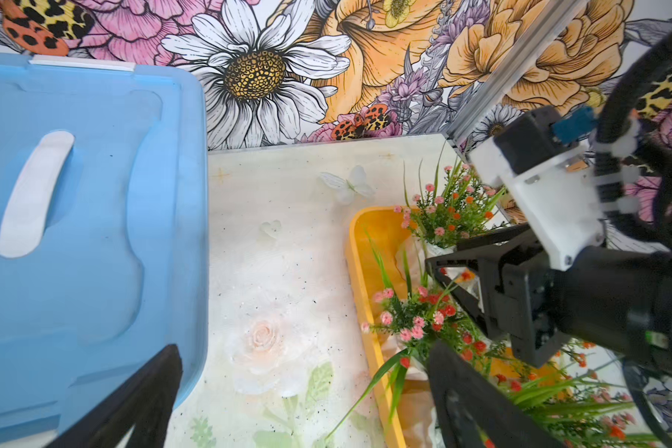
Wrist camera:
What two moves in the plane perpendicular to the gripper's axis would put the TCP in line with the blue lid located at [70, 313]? It's 15.3 cm left and 3.8 cm down.
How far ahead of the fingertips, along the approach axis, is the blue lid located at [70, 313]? Looks like 5.6 cm.
